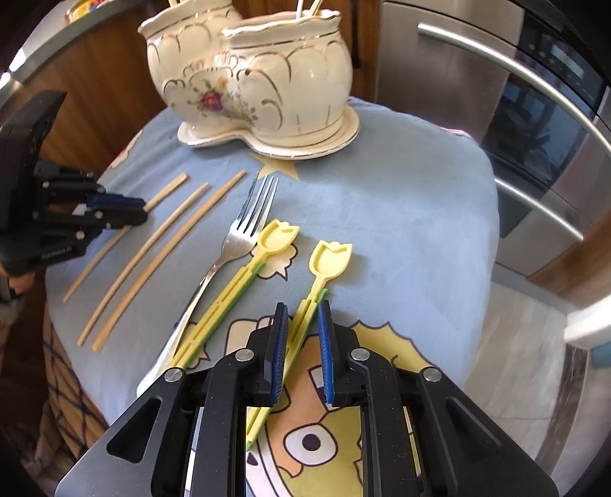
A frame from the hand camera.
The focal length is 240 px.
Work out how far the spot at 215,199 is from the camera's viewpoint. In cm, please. roughly 17.2 cm
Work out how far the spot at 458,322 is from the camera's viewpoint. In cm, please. roughly 11.7 cm
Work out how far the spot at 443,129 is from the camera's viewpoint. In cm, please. roughly 19.6 cm
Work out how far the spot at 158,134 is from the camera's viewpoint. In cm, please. roughly 23.0 cm
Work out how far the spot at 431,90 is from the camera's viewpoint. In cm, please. roughly 26.7 cm
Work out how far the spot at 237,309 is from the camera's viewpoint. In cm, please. roughly 13.6 cm
